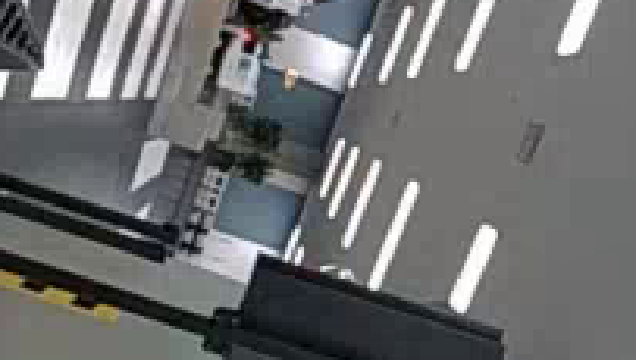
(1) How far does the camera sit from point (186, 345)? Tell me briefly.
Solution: In camera coordinates, point (186, 345) has a depth of 232 cm.
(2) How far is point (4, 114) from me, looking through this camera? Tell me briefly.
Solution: The camera is separated from point (4, 114) by 273 cm.
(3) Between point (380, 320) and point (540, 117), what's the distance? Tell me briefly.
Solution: In the real scene, point (380, 320) and point (540, 117) are separated by 285 cm, point to point.
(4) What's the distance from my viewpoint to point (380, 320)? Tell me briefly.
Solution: The distance between the lens and point (380, 320) is 172 cm.
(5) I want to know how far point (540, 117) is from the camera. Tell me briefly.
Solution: Looking through the camera, point (540, 117) is about 421 cm away.
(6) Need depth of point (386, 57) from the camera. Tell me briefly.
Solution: The estimated depth of point (386, 57) from the camera is 879 cm.
